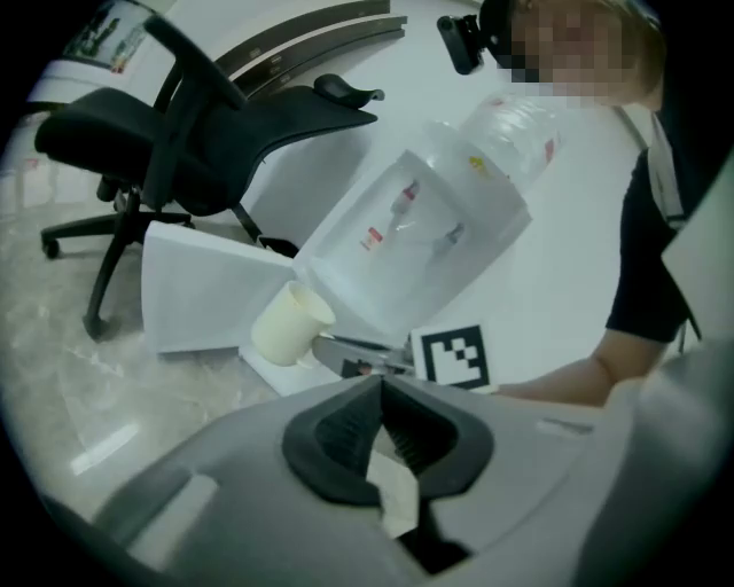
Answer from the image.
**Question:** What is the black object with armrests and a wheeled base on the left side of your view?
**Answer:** An office chair

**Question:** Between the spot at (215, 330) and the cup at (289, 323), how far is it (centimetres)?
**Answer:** 33.6 centimeters.

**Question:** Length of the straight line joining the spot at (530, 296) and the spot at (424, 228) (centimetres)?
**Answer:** 73.4 centimeters.

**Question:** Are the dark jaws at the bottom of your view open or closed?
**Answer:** The tips of the dark jaws meet or nearly meet, so they look closed.

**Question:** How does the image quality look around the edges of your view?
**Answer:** The edges are dark and curved, with strong fisheye distortion.

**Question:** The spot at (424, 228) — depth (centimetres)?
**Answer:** 31.0 centimeters.

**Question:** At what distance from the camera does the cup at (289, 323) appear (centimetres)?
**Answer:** 18.7 centimeters.

